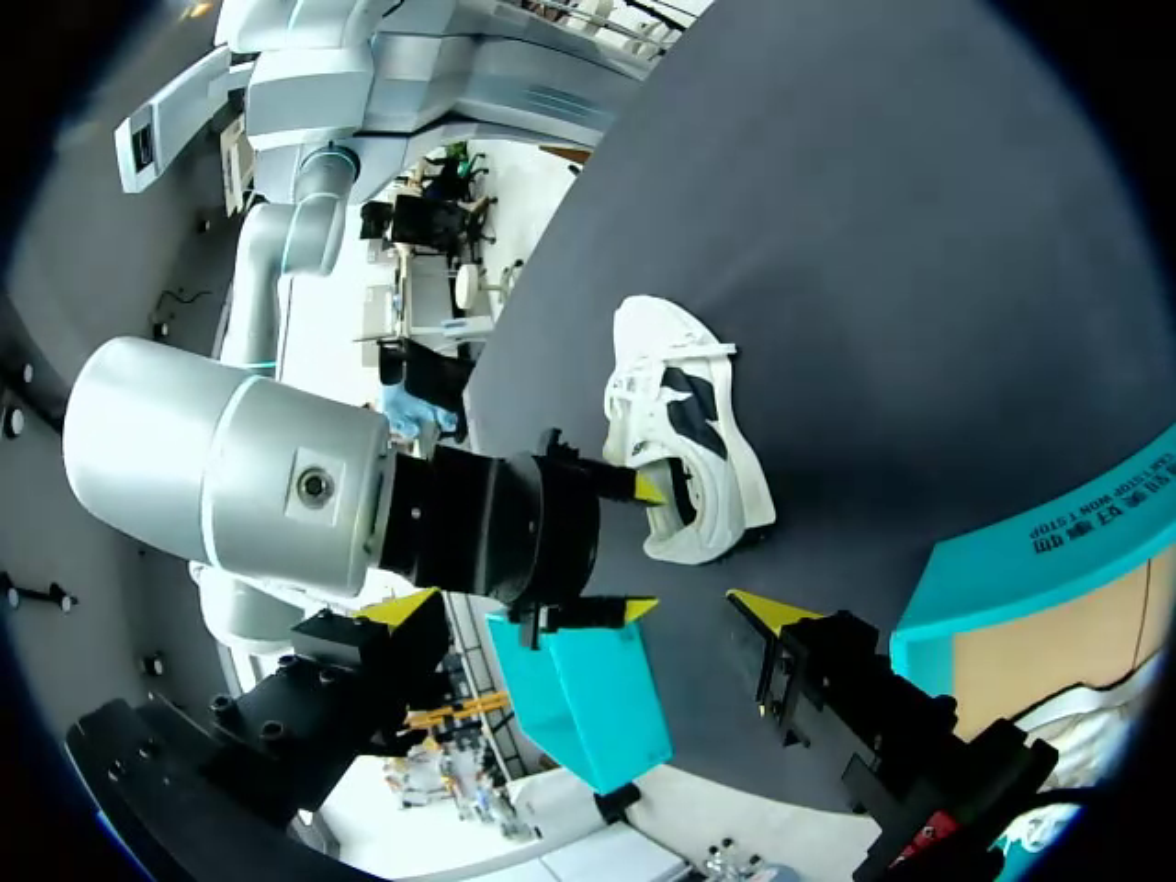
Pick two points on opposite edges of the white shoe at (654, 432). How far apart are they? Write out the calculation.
True span ~ 12.6 cm
Edge pixels: (605, 445), (732, 414)
Span in pixels = sqrt((732 - 605)**2 + (445 - 414)**2) = 131 px
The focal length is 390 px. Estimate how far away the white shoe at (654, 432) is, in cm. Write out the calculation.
Depth = focal length * true span / span in pixels = 390 * 12.6 / 131 = 37.5 cm
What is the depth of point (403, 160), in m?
0.562
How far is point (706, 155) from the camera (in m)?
0.327
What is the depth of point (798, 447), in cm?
30.5
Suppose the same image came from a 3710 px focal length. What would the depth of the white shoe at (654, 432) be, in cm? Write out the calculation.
Depth = focal length * true span / span in pixels = 3710 * 12.6 / 131 = 356.8 cm
